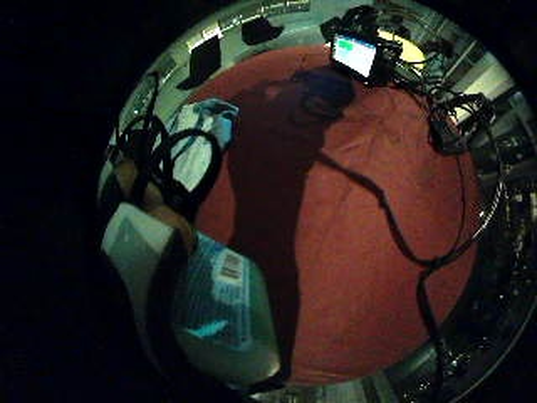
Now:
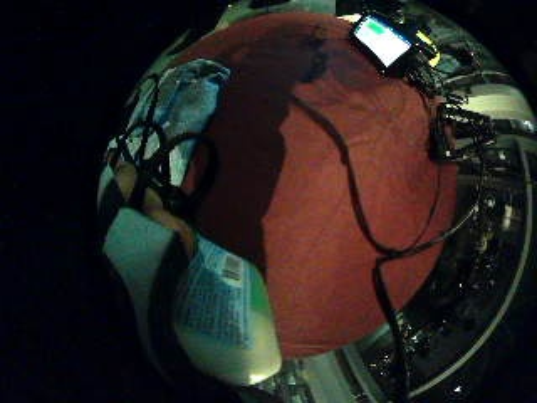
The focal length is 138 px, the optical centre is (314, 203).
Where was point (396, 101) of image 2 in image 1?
[392, 109]
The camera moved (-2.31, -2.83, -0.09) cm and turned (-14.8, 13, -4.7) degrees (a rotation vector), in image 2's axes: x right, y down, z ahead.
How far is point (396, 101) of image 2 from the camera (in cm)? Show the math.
Same point in image 1: (392, 109)
Lens distortion: too large to triangulate
Estimated depth ≈ 15.7 cm
